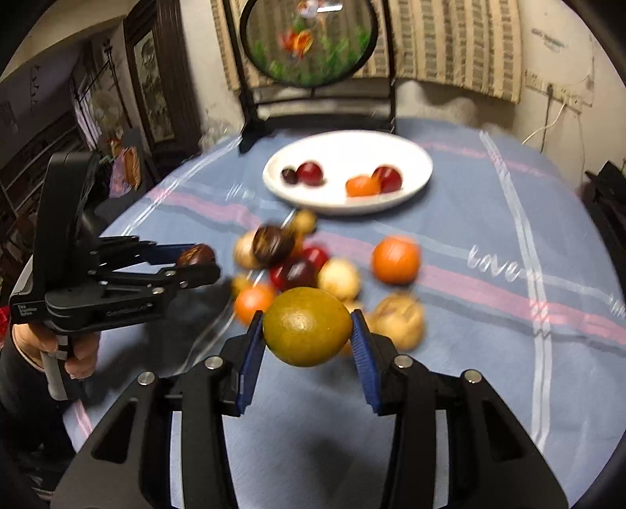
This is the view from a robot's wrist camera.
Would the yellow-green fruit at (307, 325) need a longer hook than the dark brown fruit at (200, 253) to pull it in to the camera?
no
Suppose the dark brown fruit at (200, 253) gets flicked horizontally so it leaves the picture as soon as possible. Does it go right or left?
left
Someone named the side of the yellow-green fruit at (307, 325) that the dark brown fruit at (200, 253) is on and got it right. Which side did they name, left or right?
left
